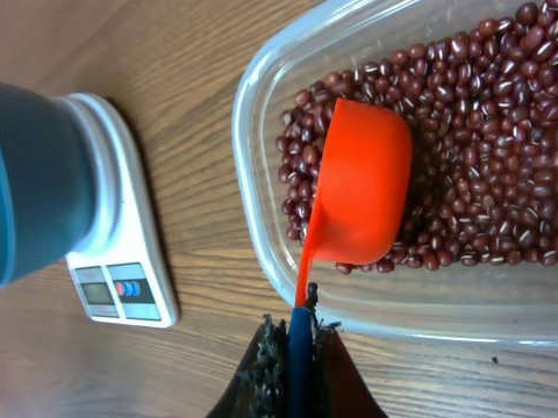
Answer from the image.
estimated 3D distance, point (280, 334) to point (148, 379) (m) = 0.371
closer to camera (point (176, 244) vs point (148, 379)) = point (176, 244)
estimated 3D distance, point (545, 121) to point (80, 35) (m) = 0.403
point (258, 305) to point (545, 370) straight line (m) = 0.177
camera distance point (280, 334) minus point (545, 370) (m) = -0.078
